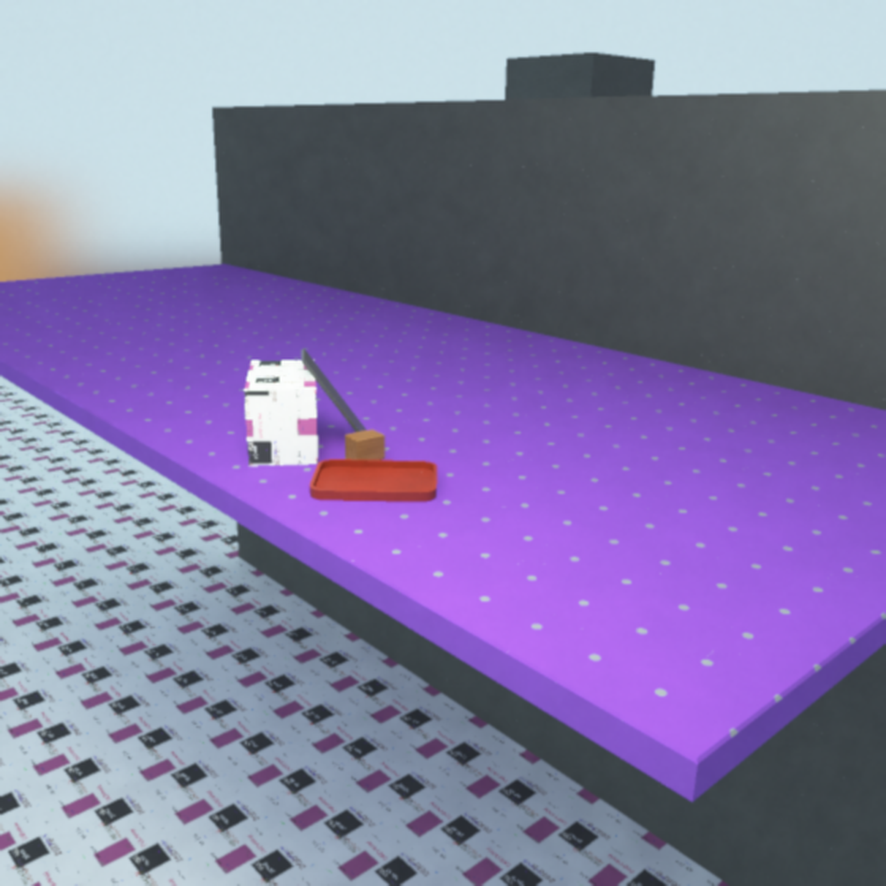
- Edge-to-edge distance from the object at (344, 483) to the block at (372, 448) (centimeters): 1
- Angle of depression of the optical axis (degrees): 19
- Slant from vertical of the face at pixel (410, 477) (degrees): 90
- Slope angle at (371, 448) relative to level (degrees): 90
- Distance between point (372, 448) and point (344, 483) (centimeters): 8
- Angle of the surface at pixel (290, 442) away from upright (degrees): 0
